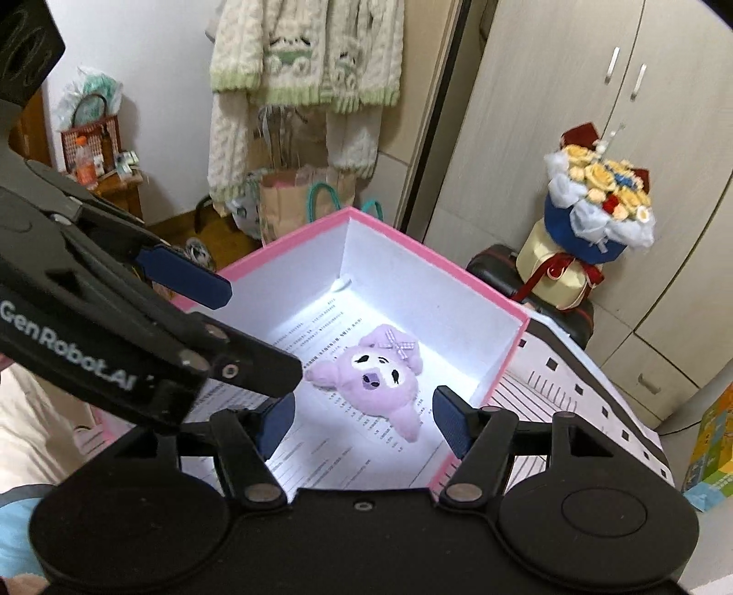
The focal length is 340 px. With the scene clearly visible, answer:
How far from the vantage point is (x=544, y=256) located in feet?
2.148

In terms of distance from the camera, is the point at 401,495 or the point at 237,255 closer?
the point at 401,495

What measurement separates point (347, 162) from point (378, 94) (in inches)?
11.87

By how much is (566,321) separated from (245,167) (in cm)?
95.2

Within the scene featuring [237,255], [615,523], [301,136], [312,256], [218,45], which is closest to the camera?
[615,523]

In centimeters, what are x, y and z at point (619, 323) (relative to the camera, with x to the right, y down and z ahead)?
(74.2, 2.1, 78.0)

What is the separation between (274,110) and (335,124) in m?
0.406

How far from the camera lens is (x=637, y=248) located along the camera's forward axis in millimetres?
490

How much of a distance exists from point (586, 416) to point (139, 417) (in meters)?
0.448

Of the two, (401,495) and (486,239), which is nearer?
(401,495)

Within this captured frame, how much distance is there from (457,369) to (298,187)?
0.851 m

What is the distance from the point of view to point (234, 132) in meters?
0.780

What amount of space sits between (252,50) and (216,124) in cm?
24.3

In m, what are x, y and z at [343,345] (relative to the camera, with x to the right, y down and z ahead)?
(-0.020, 0.031, 0.355)

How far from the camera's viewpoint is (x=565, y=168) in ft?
1.651

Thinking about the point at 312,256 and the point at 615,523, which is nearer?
the point at 615,523

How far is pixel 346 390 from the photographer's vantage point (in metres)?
0.289

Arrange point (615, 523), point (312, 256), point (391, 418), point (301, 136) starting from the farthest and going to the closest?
point (301, 136) > point (312, 256) > point (391, 418) > point (615, 523)

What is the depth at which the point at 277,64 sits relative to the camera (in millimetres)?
656

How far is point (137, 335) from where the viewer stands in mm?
59

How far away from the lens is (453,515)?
5.0 centimetres

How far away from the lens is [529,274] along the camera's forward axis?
27.58 inches

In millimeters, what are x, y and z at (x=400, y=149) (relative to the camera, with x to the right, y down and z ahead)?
(130, -575, 1077)
